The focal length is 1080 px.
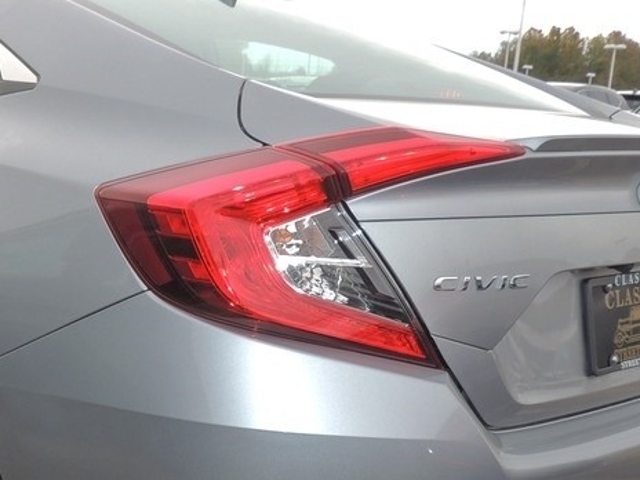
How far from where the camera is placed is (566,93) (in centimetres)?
282

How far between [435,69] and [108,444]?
1387mm

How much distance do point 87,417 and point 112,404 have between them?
7 cm

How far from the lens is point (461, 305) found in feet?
5.87

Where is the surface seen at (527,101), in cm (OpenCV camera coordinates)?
(46, -31, 254)

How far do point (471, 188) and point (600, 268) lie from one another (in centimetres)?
37

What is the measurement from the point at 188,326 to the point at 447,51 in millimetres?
1726

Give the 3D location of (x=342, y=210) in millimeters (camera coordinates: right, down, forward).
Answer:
(33, -45, 1715)

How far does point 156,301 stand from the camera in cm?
170

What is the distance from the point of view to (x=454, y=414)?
1747 millimetres

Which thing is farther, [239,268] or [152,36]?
[152,36]

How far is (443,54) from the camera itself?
3057mm

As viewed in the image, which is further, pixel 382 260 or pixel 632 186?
pixel 632 186

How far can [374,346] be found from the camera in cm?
171

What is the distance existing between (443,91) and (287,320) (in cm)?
95

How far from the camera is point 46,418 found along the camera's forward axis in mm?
1827

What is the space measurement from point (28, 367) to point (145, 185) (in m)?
0.40

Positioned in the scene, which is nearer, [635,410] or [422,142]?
[422,142]

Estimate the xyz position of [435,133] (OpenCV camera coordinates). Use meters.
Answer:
(0.19, -0.18, 1.86)

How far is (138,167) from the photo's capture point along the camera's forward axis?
71.6 inches

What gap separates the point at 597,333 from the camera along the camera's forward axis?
80.3 inches
